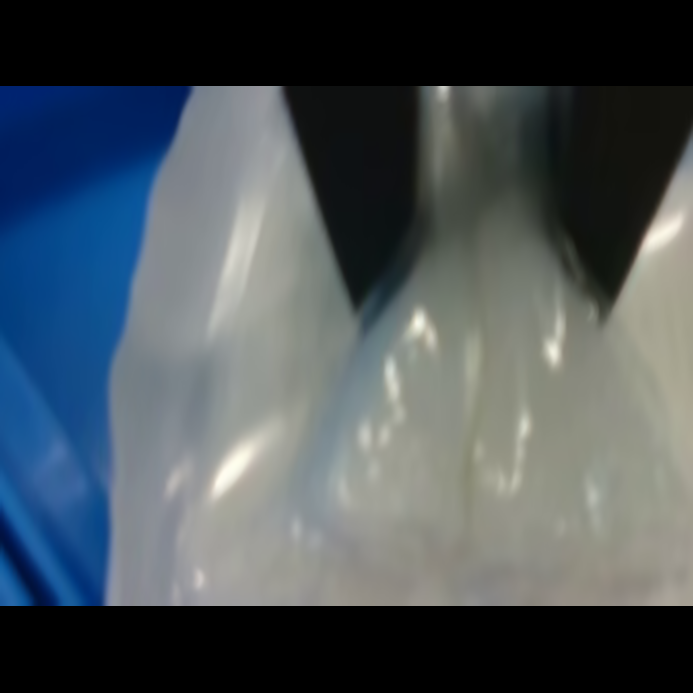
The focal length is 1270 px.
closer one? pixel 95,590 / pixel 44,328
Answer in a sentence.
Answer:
Pixel 95,590 is nearer.
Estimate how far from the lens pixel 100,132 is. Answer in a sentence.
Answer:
That's 11.7 inches.
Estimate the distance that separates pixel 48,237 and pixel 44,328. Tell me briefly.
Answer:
Approximately 0.9 inches.
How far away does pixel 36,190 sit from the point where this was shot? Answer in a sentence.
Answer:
The depth is 11.7 inches.
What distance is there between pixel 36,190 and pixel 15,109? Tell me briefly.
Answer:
Around 0.9 inches, point to point.
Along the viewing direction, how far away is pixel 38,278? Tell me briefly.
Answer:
11.5 inches or so.
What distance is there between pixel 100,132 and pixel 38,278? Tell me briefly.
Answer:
Somewhere around 1.4 inches.
